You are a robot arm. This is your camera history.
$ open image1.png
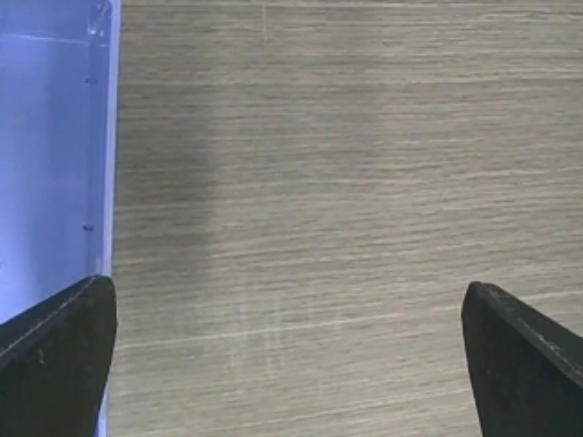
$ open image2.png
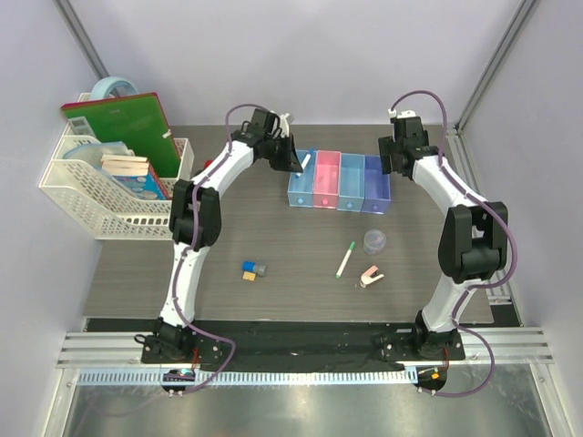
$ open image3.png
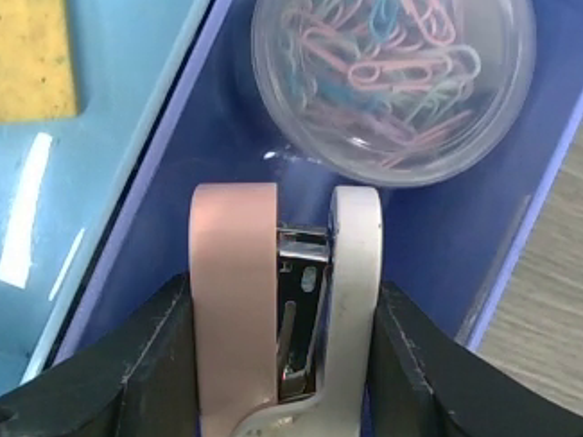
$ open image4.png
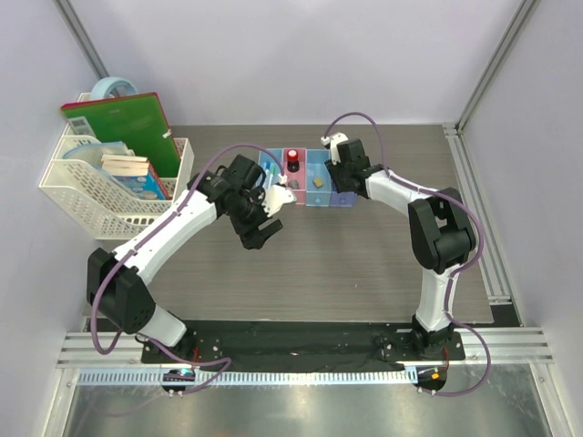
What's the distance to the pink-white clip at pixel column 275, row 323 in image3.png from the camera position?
12.8 cm
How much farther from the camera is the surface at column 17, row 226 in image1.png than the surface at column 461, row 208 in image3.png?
8.4 cm
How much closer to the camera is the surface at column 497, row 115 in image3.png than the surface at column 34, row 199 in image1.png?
9.3 cm
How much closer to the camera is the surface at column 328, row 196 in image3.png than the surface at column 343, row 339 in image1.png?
8.9 cm
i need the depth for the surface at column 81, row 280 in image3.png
12.1 cm
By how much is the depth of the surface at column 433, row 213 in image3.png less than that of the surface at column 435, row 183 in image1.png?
12.0 cm
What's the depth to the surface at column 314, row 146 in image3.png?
15.0 cm
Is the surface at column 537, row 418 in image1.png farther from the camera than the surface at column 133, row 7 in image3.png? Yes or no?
No
